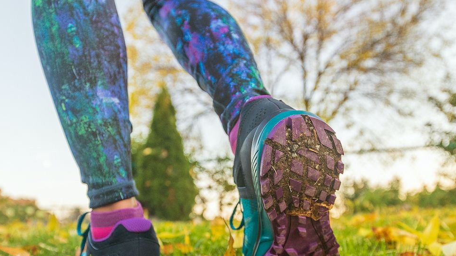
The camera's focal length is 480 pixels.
From this vantage point, how far off is the legging cuff at column 112, row 194, in m?
About 0.611 m from the camera.
What's the camera depth reading for the running shoe at column 287, row 196, in m?
Estimated at 0.541 m.
quick q: the pink sock cuff at column 115, row 216 under 0.9 m from the cam? Reply YES or NO.
YES
Need depth of point column 81, row 141 from the camera. Give it in m.
0.601 m or so.
Find the distance between point column 108, row 25 and the camera. Give it in m.
Roughly 0.622 m from the viewpoint.
What is the distance between the camera and point column 88, row 166, in m?
Roughly 0.602 m.
So how far away from us is point column 78, row 55 in this picture, in m?
About 0.595 m from the camera.
